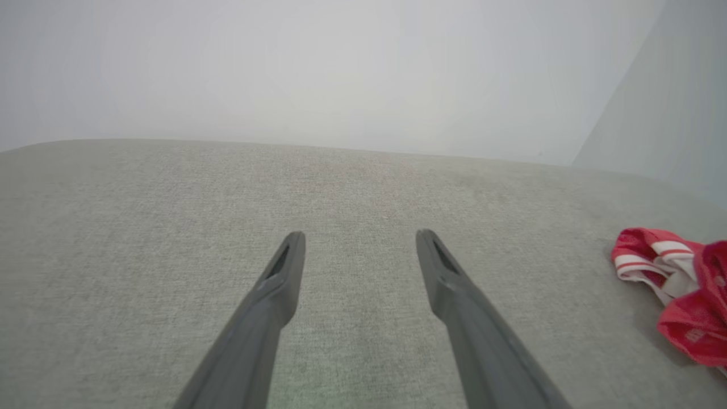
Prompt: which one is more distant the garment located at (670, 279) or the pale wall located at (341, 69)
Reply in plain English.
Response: The pale wall is further away.

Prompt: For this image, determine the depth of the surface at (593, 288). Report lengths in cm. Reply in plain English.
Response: I'd say 20.5 cm.

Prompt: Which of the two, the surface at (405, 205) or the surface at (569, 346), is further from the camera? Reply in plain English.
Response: I think the surface at (405, 205).

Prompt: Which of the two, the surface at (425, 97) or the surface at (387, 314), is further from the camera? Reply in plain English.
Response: The surface at (425, 97) is the more distant one.

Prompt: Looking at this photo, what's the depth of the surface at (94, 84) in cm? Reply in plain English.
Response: Close to 43.1 cm.

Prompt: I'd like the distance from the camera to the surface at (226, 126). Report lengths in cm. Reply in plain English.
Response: Close to 50.3 cm.

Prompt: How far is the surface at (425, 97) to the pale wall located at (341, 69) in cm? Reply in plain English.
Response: Straight line: 16.9 cm.

